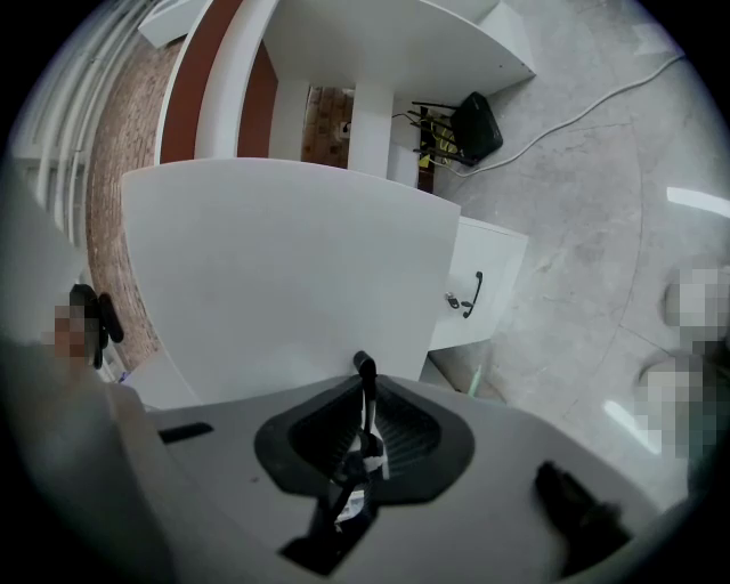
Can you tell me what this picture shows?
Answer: A fisheye view from above shows a gripper device over white furniture with a smooth top, with a grey floor, a pale cable and a black object to the right and a brick-patterned surface to the left.
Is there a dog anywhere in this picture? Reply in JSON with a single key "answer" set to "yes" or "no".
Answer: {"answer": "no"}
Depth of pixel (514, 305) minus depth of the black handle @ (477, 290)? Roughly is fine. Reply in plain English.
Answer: That's about 51 millimeters.
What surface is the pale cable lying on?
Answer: The grey floor
